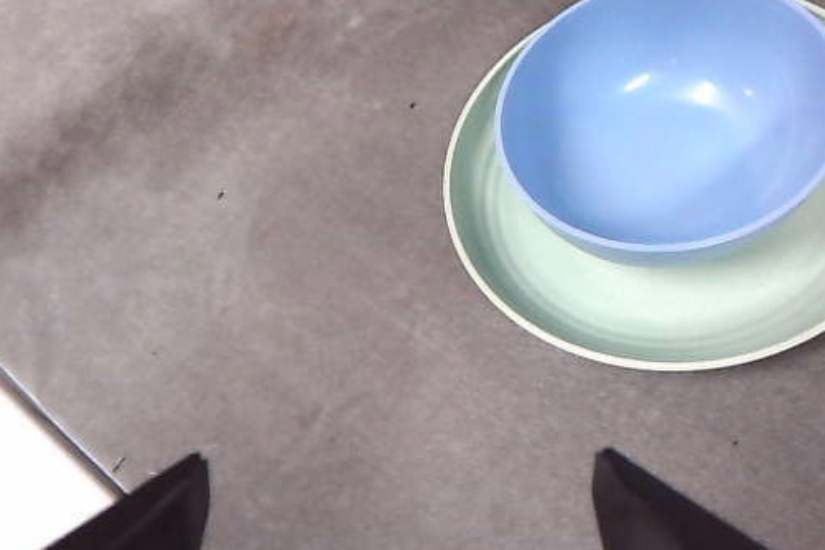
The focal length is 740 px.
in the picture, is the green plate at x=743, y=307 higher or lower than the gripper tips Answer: higher
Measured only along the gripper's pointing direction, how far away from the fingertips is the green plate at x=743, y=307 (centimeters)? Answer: 19.0 cm
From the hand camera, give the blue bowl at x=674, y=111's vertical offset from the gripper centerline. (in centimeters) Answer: 2.5 cm up
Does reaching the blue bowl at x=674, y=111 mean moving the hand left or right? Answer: right
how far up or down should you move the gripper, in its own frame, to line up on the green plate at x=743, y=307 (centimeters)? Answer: 4.7 cm down
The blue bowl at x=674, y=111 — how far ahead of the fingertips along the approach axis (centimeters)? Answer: 27.1 cm
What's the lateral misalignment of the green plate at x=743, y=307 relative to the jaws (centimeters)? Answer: 14.6 cm right
